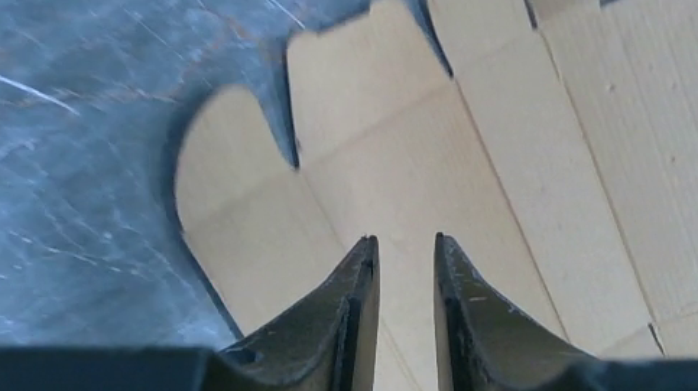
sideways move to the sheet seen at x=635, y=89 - 11.2 cm to the right
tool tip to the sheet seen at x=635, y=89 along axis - 13.0 cm
